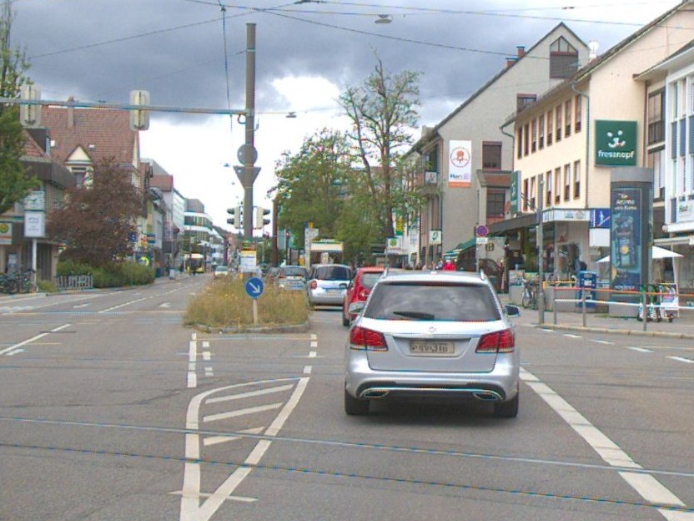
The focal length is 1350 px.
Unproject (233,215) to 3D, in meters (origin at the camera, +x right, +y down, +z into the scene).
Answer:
(-3.14, -1.17, 37.95)

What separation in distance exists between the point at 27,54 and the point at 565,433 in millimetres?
57202

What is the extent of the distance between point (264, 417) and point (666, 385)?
6320 millimetres

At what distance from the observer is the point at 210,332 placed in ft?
96.8

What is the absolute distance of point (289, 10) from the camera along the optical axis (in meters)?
22.5

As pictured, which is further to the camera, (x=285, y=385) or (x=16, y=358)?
(x=16, y=358)

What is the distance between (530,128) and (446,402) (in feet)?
208

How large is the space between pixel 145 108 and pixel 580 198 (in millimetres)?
29840

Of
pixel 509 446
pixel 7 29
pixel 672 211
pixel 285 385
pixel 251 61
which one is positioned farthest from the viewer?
pixel 7 29

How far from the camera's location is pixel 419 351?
1292cm

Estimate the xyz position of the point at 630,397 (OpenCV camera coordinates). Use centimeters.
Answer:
(347, 160, 1631)

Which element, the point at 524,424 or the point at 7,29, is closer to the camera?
the point at 524,424

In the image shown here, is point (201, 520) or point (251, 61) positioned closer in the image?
point (201, 520)

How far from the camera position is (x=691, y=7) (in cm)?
6165

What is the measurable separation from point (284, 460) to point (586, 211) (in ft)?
159

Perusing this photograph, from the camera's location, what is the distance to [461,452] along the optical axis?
1170 cm

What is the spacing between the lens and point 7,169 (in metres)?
64.6

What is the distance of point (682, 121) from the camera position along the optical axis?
56.2 meters

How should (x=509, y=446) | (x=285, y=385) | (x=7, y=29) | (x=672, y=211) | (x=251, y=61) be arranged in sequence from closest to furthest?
(x=509, y=446)
(x=285, y=385)
(x=251, y=61)
(x=672, y=211)
(x=7, y=29)

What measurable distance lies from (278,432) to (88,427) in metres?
1.91

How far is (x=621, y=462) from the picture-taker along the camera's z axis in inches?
440

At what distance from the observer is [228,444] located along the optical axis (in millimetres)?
12338

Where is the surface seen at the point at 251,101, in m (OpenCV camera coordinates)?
(-2.63, -4.21, 37.96)
